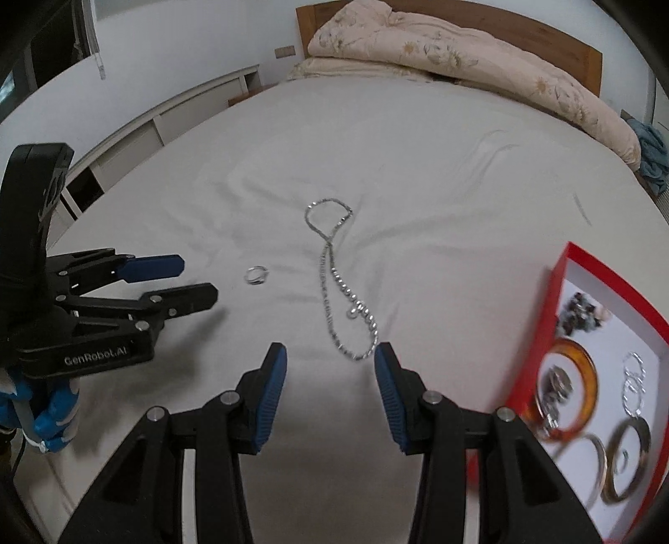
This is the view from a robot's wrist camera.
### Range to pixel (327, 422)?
About 0.137 metres.

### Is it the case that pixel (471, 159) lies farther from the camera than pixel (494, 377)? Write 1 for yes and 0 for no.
1

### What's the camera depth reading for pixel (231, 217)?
About 0.276 metres.

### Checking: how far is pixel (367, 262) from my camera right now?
About 0.208 metres.

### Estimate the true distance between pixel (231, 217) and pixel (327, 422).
About 0.239 metres.

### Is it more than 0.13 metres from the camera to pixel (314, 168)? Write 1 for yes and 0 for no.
1

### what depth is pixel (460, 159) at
About 0.306 metres.

